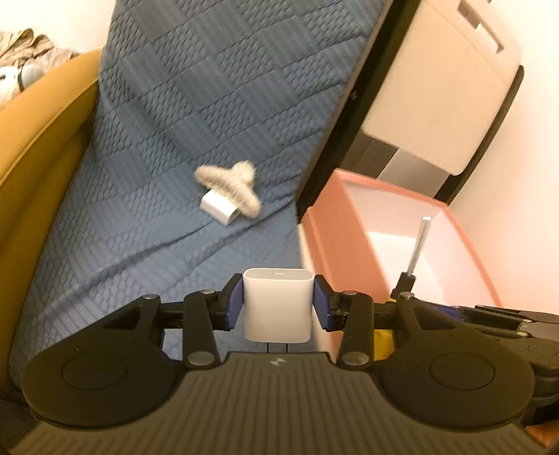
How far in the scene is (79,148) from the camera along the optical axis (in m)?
0.28

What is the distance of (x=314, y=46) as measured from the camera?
292mm

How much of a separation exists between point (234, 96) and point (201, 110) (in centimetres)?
5.1

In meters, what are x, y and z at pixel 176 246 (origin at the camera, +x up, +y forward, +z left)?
(-0.029, 0.337, 0.147)

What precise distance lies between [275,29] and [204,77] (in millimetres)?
114

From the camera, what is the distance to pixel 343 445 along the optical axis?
0.115 feet

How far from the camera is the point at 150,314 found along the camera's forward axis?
8.0 centimetres

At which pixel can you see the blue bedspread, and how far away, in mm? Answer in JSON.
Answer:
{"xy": [168, 116], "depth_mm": 321}

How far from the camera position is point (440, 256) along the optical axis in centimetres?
50.5

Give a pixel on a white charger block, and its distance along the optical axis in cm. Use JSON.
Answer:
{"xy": [278, 308], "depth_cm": 13.4}

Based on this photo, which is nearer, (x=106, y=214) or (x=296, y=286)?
(x=296, y=286)

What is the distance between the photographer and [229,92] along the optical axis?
32.2 centimetres

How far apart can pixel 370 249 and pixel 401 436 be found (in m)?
0.28

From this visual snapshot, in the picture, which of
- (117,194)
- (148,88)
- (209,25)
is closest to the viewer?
(209,25)

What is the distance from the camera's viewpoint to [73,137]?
0.834 feet

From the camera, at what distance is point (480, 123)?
389 mm

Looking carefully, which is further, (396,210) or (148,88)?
(396,210)

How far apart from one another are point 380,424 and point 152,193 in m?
0.40

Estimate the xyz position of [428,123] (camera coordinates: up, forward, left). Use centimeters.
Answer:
(17.2, 37.8, -24.4)
